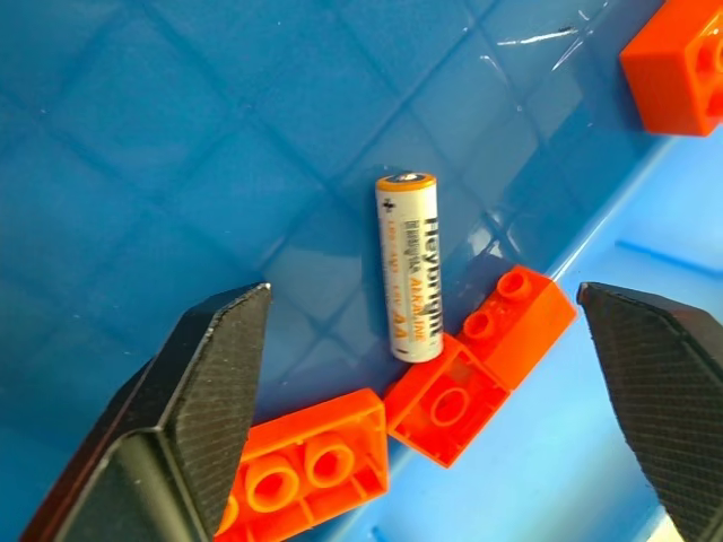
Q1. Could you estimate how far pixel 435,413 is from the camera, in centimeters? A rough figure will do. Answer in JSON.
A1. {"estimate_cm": 13}

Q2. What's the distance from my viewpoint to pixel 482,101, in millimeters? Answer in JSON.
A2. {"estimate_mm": 116}

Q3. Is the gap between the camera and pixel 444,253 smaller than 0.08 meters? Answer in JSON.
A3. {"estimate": false}

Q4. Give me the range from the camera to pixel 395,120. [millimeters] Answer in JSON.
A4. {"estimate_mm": 106}

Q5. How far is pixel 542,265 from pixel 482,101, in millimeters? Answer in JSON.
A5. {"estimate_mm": 59}

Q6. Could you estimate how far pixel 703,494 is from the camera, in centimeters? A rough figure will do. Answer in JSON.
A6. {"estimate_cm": 7}

